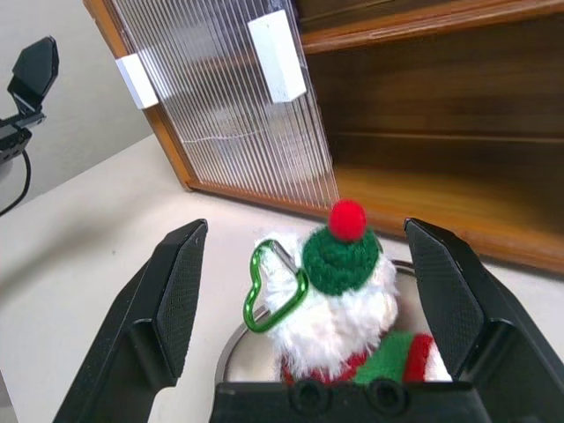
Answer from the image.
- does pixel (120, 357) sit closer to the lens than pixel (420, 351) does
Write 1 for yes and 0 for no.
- 1
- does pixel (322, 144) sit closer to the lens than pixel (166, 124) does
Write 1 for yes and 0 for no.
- 1
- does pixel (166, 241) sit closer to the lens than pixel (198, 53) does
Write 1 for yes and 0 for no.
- 1
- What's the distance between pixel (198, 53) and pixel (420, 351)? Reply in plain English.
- The Euclidean distance from pixel (198, 53) to pixel (420, 351) measures 0.268 meters.
